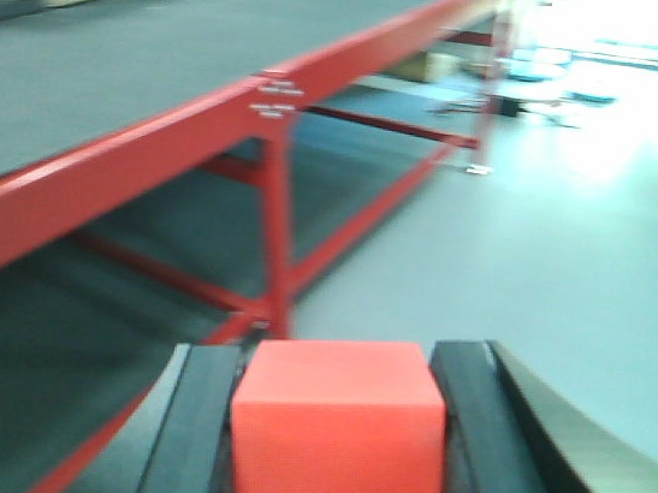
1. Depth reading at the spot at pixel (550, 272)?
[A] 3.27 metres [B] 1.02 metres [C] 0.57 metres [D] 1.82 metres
[D] 1.82 metres
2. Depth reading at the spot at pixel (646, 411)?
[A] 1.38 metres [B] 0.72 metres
[A] 1.38 metres
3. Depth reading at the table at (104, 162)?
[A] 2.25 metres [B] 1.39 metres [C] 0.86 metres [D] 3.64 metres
[C] 0.86 metres
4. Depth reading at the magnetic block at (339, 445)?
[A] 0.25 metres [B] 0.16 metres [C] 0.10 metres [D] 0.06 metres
[C] 0.10 metres
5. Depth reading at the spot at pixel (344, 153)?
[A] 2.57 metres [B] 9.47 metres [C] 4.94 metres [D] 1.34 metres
[A] 2.57 metres
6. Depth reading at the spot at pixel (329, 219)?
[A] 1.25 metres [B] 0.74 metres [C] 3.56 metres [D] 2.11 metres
[D] 2.11 metres
